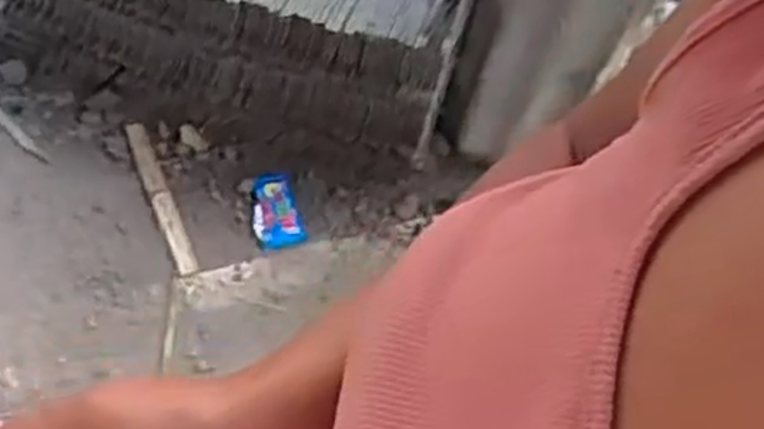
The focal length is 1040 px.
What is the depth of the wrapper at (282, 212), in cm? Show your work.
Edges: (261, 176), (285, 249)
Physical size ~ 12.3 cm
Size in pixels = sqrt((285 - 261)**2 + (249 - 176)**2) = 77 px
Depth = focal length * physical size / size in pixels = 1040 * 12.3 / 77 = 166.1 cm
